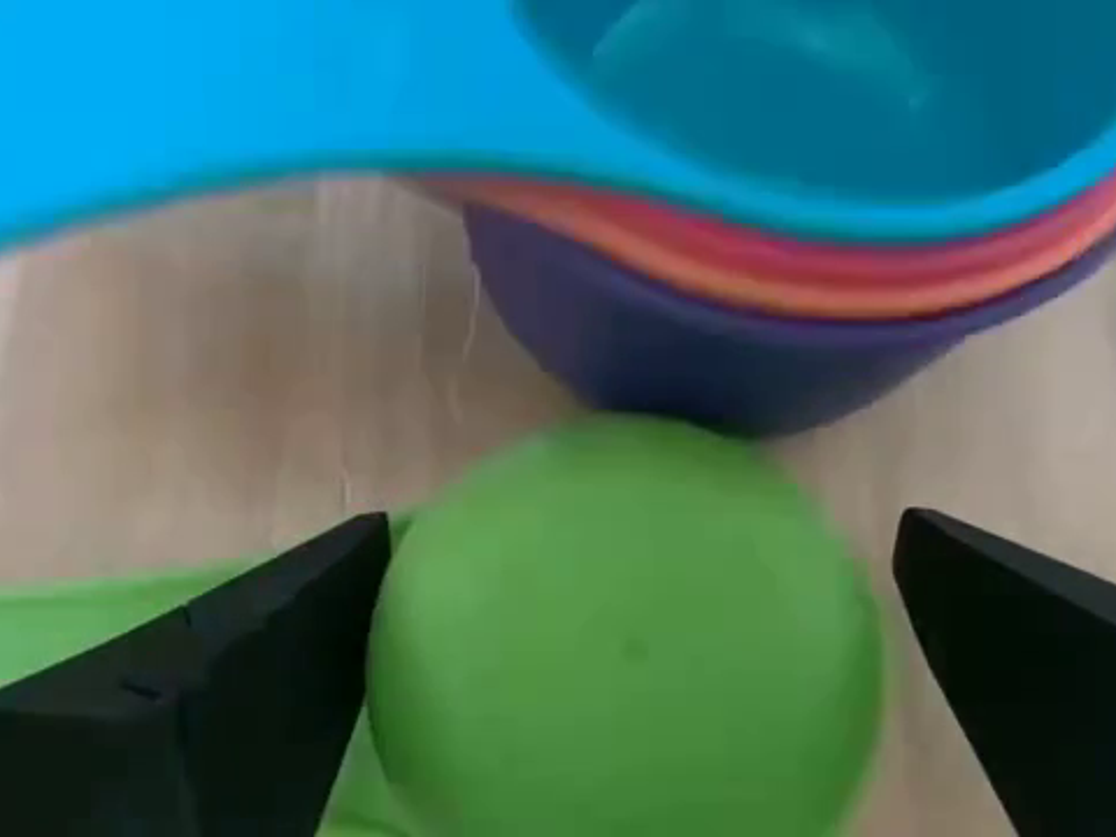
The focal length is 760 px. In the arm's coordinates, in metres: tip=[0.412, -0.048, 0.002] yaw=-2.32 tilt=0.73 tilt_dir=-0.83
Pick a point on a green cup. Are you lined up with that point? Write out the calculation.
Green cup: pixel (621, 628)
Going straight down, the gripper lands at: (650, 557)
Gap right in the picture: about -0.007 m
Gap up in the picture: about -0.013 m
Picture right, in the arm's axes = (cos(yaw), sin(yaw)) = (cos(-2.32), sin(-2.32)) = (-0.681, -0.732)
Picture up, in the arm's axes = (-sin(yaw), cos(yaw)) = (0.732, -0.681)
Move = gap right * picture right + gap up * picture up = -0.007 * (-0.681, -0.732) + (-0.013) * (0.732, -0.681) = (-0.005, 0.014) m
Target = tip + move = (0.412, -0.048) + (-0.005, 0.014) = (0.407, -0.034) m
Distance to move = sqrt((-0.005)^2 + 0.014^2) = 0.015 m
Lined up (within 0.02 m)? 0.015 < 0.02, so yes
